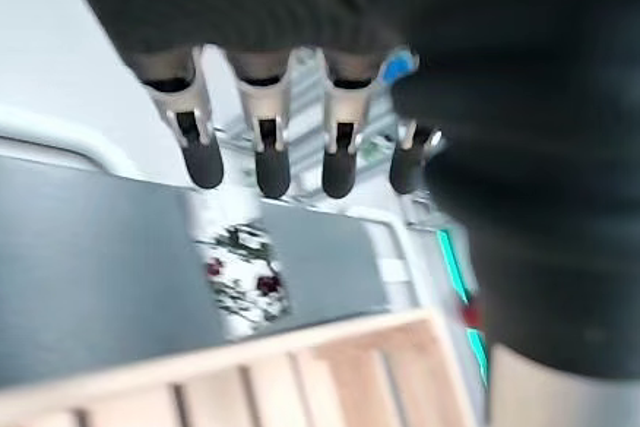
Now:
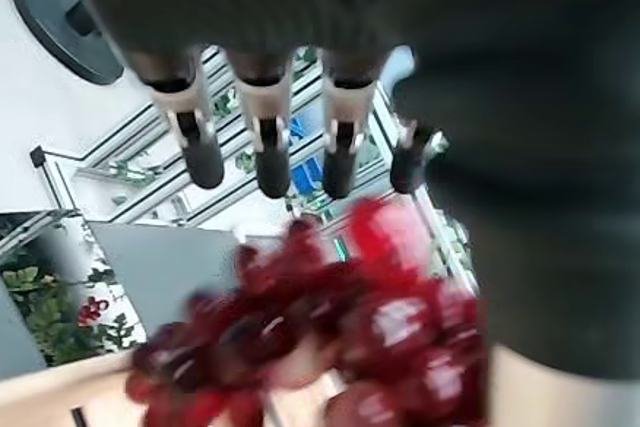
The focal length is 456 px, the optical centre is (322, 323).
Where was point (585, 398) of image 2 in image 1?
on the gripper
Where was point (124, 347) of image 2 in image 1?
[274, 311]
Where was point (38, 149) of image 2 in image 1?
hidden
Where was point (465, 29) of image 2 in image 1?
on the gripper
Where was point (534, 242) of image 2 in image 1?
on the gripper
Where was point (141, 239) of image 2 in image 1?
[291, 215]
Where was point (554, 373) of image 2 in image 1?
on the gripper
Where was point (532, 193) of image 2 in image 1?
on the gripper
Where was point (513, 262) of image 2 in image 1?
on the gripper
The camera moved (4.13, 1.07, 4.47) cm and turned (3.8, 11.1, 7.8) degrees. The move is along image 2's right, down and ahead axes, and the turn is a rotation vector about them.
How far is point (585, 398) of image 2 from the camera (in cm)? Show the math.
Match in image 1: it moves with the camera, so can't triangulate
Depth ≈ 6.6 cm
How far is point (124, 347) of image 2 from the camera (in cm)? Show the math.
Match in image 1: (274, 311)
Lens distortion: small
With the camera's turn undone = (274, 311) rotated by (-3.8, -11.1, -7.8) degrees = (183, 354)
Shift in x = 183 - 124 = 59 px
Pixels from centre = 183 - 322 = -139 px
Depth = (focal length · move right - pixels from centre · move ahead) / shift = (456 · 4.13 - (-139) · 4.47) / 59 = (1883.28 - (-621.33)) / 59 = 2504.61 / 59 = 42.5 cm
